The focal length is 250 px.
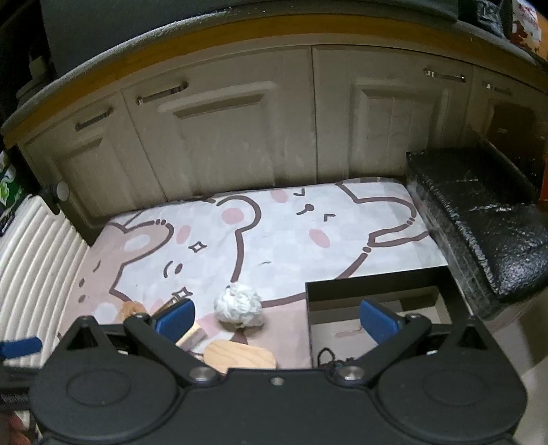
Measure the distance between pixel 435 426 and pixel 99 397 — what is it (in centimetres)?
7.9

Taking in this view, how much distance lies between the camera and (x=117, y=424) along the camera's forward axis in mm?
38

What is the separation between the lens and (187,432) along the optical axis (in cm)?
4.3

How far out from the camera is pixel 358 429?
0.043 meters

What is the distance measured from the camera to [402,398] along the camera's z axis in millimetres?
47

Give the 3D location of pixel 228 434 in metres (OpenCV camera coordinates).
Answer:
(-0.008, 0.041, 0.043)

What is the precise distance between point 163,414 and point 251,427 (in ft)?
0.067

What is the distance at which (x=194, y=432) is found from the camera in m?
0.043

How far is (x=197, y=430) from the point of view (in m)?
0.044

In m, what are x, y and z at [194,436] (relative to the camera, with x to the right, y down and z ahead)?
(-0.016, 0.041, 0.041)

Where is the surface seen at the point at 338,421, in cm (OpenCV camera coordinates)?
(1.6, 4.0, 4.6)

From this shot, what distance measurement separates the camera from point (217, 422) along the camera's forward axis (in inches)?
1.82

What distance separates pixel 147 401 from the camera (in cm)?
4.8

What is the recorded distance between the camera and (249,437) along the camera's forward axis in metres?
0.042
